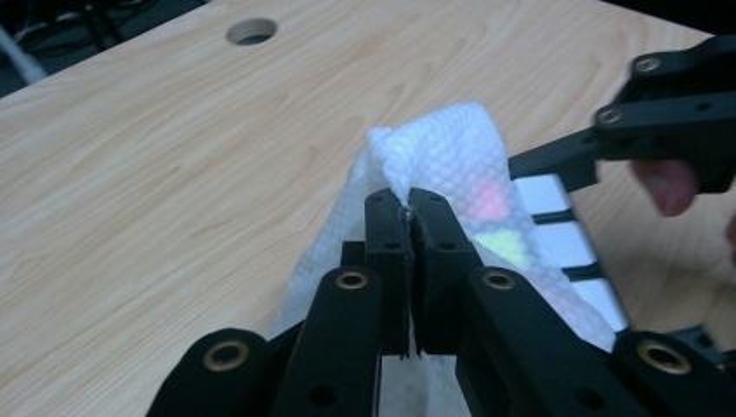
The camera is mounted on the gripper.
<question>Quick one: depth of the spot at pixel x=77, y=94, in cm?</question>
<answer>It's roughly 31.6 centimeters from the lens.</answer>
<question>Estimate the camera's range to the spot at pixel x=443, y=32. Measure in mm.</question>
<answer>Maybe 342 millimeters.</answer>
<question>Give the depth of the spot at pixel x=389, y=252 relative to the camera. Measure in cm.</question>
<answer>Estimated at 7.6 centimeters.</answer>
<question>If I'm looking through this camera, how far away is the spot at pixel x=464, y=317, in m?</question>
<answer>0.075 meters, roughly.</answer>
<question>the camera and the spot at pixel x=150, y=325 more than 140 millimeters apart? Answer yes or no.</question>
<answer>yes</answer>
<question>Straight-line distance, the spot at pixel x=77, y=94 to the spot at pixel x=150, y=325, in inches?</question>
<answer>Just about 9.4 inches.</answer>
